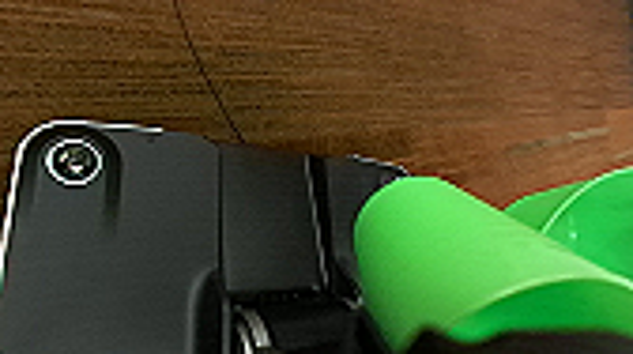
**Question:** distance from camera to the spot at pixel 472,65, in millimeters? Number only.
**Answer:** 1270

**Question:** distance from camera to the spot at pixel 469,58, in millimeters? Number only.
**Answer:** 1263

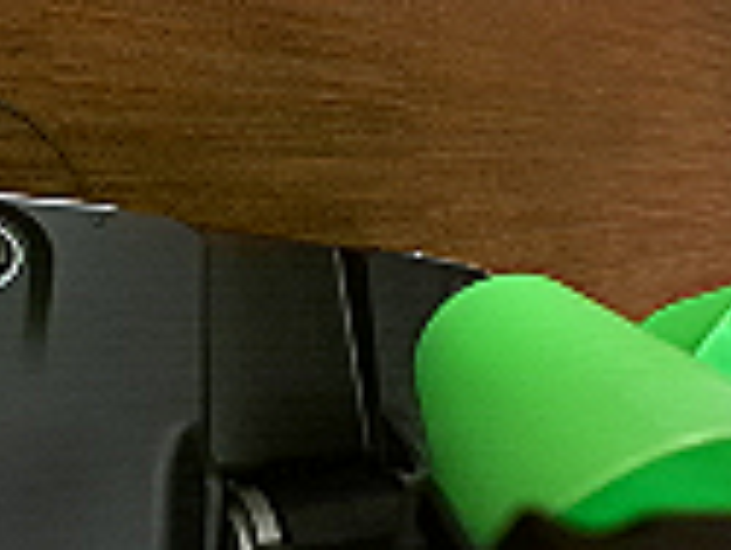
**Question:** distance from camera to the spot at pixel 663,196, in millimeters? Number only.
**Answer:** 1519

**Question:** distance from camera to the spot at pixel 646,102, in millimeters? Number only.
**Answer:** 1551

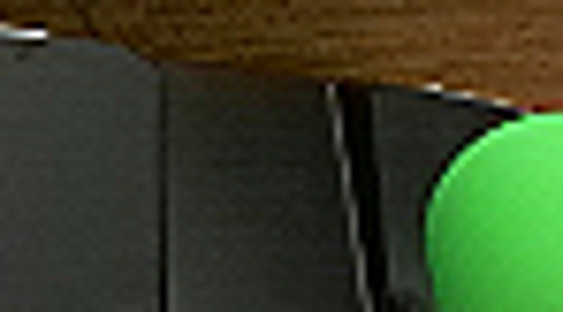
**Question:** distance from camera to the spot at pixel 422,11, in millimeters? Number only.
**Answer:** 995

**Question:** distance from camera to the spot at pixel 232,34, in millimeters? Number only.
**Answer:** 861

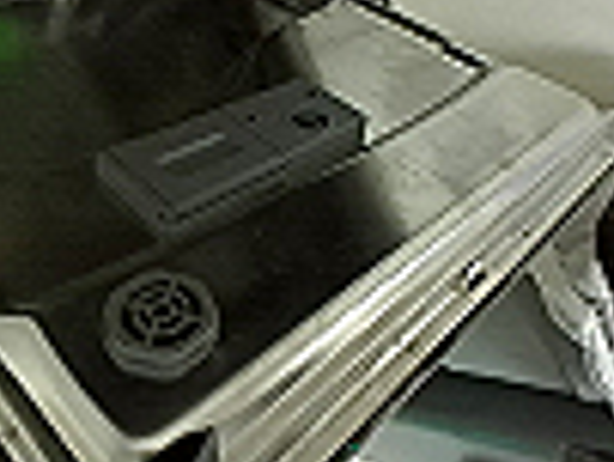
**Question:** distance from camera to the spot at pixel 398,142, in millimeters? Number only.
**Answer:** 411

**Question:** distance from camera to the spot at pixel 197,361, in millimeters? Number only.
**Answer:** 250

